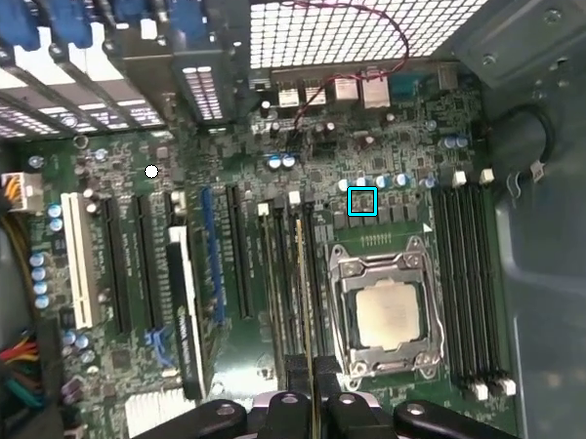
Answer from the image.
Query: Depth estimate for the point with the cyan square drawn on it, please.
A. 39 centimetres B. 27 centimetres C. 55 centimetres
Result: B
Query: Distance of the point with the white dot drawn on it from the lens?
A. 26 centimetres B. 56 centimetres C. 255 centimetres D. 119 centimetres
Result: A
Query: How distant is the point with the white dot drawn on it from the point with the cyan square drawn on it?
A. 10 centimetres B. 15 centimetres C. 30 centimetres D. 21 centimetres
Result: B
